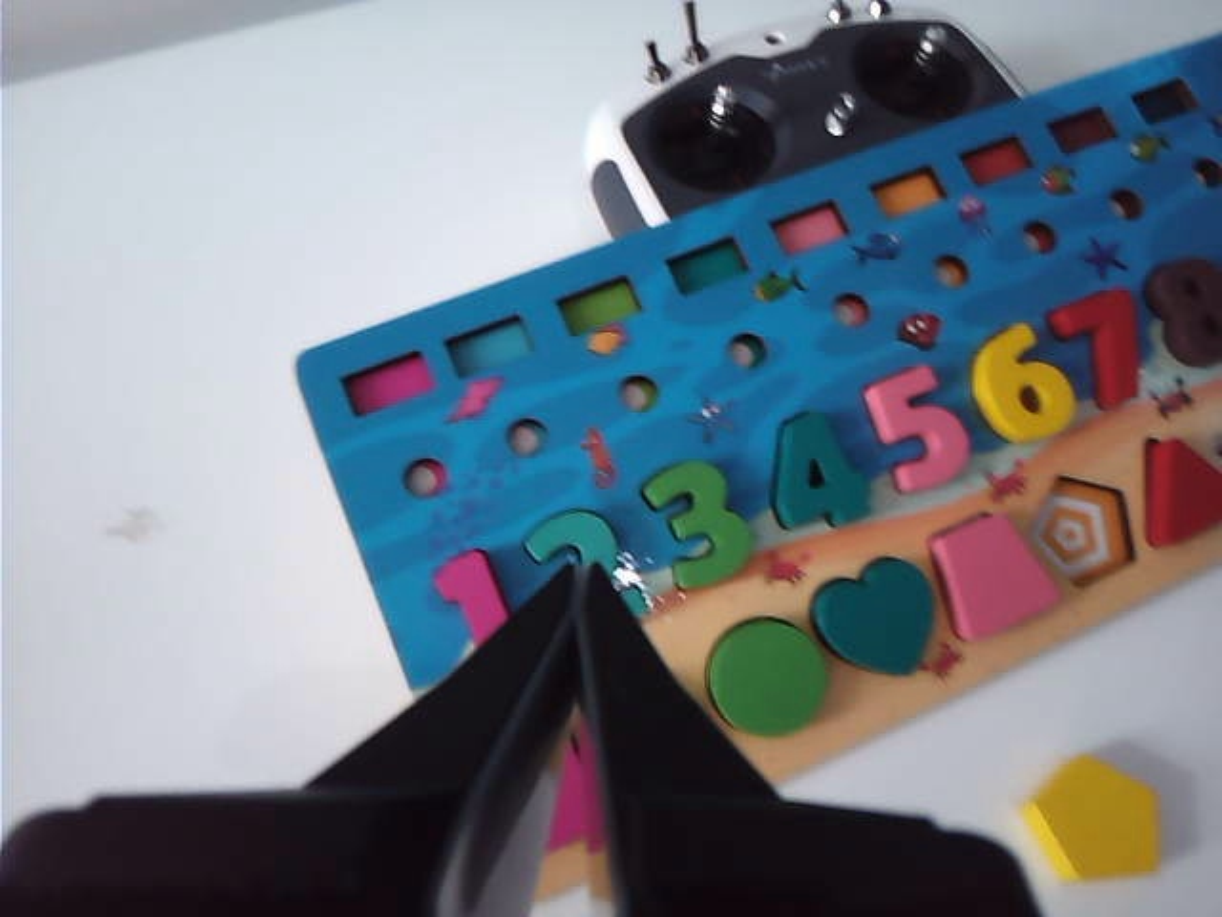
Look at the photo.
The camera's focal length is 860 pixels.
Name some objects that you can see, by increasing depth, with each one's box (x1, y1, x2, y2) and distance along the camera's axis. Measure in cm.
- yellow pentagon block: [1022, 755, 1159, 881], 23.9 cm
- green circle block: [706, 617, 829, 736], 24.8 cm
- teal heart block: [810, 558, 934, 674], 25.5 cm
- green number three: [642, 460, 754, 588], 25.7 cm
- pink trapezoid block: [930, 514, 1060, 640], 26.0 cm
- blue wooden puzzle board: [298, 36, 1222, 688], 26.0 cm
- pink number five: [863, 365, 970, 493], 26.6 cm
- red triangle block: [1146, 439, 1222, 548], 27.3 cm
- yellow number six: [972, 323, 1077, 441], 27.6 cm
- white remote controller: [586, 0, 1022, 237], 31.7 cm

